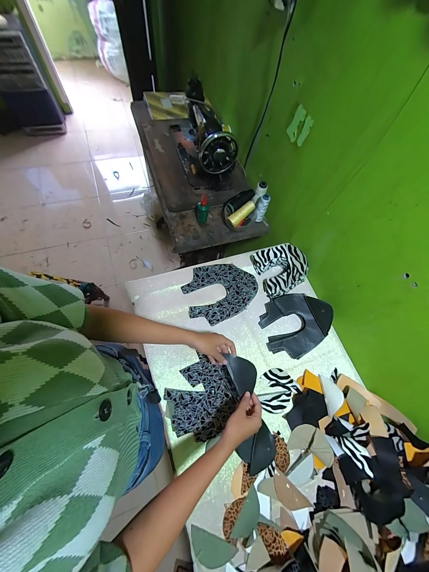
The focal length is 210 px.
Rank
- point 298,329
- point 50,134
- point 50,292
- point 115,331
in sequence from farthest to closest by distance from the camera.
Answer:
point 50,134 → point 298,329 → point 115,331 → point 50,292

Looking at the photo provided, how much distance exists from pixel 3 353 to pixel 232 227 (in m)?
0.735

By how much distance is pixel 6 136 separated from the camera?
1.742m

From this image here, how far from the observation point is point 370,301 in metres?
0.550

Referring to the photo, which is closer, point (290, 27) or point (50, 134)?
point (290, 27)

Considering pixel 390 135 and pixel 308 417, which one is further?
pixel 308 417

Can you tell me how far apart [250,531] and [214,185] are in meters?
1.060

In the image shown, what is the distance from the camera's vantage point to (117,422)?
0.271 meters

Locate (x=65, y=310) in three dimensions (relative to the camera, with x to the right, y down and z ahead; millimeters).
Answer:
(-218, 36, 309)

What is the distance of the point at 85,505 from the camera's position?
0.184 meters

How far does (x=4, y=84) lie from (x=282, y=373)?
240.9cm

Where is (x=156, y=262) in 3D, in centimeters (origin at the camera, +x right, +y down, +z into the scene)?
(-42.0, -16.5, 155.5)

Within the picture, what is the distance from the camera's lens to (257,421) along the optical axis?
0.459 metres

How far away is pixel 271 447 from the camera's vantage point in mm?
536

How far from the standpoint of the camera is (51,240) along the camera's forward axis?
4.862ft

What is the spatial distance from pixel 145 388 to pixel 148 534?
0.200 meters

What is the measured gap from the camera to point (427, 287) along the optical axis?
1.391 feet

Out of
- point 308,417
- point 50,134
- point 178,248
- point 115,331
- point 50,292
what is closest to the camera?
point 50,292

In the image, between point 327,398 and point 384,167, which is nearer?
point 384,167

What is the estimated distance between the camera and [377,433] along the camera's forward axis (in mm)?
521

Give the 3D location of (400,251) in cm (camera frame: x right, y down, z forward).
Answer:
(41.3, -7.4, 46.3)

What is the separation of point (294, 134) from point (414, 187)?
40.6 cm

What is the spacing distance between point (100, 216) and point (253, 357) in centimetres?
155.4
